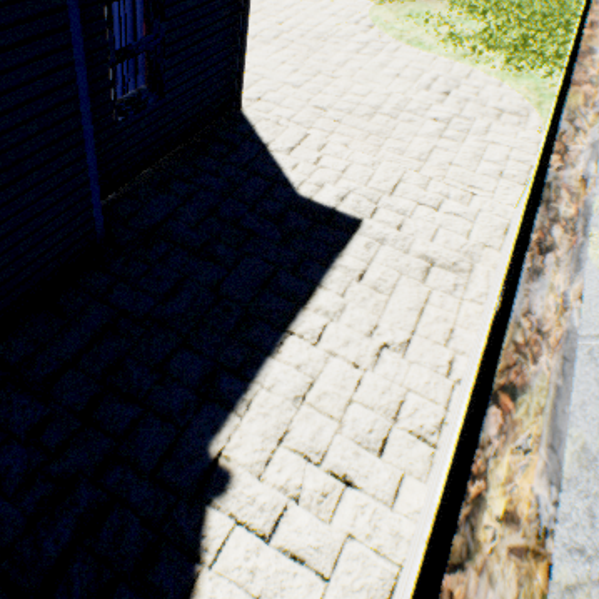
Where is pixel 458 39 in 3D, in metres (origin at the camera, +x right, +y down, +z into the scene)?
(3.82, -6.35, 12.56)

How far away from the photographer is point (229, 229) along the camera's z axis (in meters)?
6.75

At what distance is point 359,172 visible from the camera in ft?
26.5

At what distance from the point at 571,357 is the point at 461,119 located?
357 inches

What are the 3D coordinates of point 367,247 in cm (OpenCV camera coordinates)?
(85, -70, 692)

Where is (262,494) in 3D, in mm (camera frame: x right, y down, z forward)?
(-330, 1551, 4656)

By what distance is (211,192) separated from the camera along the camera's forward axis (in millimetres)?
7202

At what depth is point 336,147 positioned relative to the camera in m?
8.46

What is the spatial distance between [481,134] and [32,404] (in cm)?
823

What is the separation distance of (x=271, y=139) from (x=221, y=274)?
3186 mm

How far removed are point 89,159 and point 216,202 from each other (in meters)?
2.14

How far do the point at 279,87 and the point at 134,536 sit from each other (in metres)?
7.96

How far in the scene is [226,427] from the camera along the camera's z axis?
4975mm

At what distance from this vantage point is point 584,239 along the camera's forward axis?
205 cm

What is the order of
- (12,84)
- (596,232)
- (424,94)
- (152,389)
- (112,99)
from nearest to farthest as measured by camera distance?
(596,232), (12,84), (152,389), (112,99), (424,94)

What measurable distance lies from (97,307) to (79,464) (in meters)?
1.69

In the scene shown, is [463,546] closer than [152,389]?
Yes

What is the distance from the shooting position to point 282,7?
12.8 metres

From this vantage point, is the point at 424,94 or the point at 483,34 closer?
the point at 424,94

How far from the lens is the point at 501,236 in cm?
750

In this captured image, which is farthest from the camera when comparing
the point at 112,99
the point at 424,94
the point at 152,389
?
the point at 424,94

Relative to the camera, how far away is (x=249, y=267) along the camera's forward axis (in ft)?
20.8
